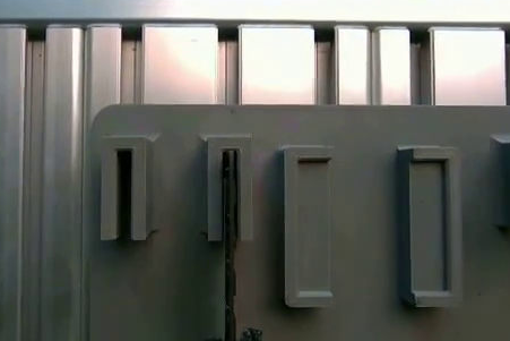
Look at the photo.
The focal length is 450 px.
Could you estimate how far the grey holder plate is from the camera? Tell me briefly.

Close to 174mm.

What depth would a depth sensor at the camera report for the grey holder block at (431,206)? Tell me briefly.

Roughly 166mm from the viewpoint.

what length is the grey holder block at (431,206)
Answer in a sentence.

My estimate is 58mm.

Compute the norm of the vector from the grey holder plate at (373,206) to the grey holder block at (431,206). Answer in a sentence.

I get 20mm.

